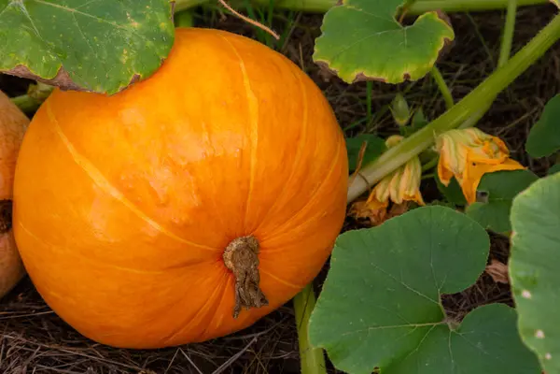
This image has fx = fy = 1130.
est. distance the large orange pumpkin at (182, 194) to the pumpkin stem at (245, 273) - 3.4 inches
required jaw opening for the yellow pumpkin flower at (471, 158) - 2.7 inches
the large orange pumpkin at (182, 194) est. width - 11.2 inches
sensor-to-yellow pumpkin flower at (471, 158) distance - 40.2 inches
